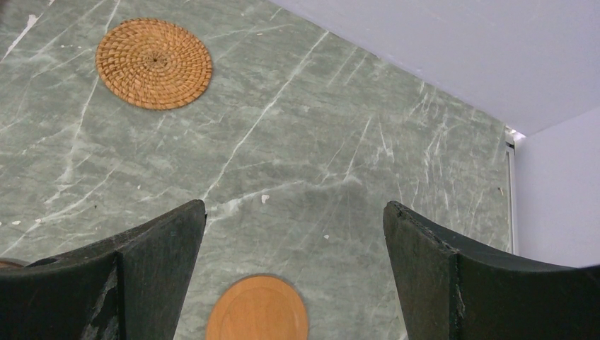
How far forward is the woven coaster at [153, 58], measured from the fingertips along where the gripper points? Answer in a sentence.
Along the tool axis, the woven coaster at [153, 58] sits beyond the tool tip by 20.4 cm.

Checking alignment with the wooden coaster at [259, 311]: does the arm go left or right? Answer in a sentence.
Relative to the gripper, the wooden coaster at [259, 311] is on the left.

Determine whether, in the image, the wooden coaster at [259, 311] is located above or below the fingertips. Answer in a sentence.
In the image, the wooden coaster at [259, 311] is below the fingertips.

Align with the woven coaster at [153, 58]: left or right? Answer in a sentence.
To reach the woven coaster at [153, 58], the hand has to go left.

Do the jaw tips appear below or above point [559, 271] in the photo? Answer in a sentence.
In the photo, the jaw tips are above point [559, 271].

